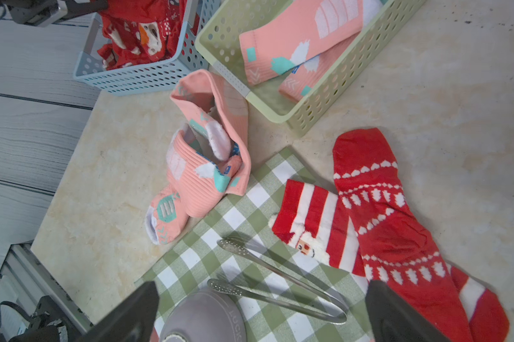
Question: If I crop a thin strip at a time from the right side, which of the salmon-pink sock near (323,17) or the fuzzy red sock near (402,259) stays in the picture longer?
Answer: the salmon-pink sock

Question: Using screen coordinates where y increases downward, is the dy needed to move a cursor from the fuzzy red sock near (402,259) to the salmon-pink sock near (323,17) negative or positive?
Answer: negative

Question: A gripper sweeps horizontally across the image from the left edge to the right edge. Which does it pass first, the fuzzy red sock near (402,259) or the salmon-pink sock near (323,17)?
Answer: the salmon-pink sock

